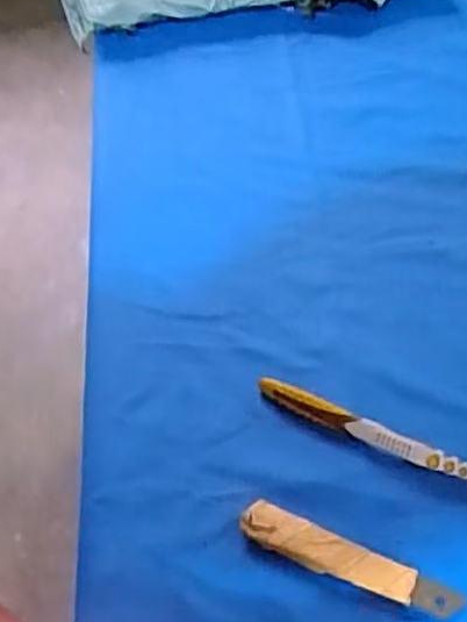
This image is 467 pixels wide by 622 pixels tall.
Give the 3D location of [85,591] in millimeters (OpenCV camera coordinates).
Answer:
(-75, 141, 383)

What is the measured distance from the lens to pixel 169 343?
486 mm

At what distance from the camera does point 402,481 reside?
15.68 inches

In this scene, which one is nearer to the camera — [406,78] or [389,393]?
[389,393]

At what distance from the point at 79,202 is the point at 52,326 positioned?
0.322m

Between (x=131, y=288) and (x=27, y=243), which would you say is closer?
(x=131, y=288)

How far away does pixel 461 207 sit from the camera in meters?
0.558

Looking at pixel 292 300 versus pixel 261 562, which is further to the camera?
pixel 292 300

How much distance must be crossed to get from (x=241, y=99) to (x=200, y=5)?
0.521 feet

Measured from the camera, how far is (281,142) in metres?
0.643

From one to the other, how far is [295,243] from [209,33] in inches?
13.66

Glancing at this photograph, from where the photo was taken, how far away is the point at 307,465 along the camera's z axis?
1.354ft

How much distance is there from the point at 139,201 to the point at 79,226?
100.2 cm

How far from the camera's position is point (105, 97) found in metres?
0.689

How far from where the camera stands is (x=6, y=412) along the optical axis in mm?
1272

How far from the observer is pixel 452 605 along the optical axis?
0.349 meters

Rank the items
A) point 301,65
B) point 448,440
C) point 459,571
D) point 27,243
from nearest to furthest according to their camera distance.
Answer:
point 459,571 → point 448,440 → point 301,65 → point 27,243

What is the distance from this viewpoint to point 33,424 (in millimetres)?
1244

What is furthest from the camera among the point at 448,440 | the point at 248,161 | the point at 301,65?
the point at 301,65

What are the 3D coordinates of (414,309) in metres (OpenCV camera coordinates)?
(0.118, -0.001, 0.488)

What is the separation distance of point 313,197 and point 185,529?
284mm

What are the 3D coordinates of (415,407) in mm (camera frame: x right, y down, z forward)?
(105, 56, 431)

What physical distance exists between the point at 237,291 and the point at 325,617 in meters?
0.228
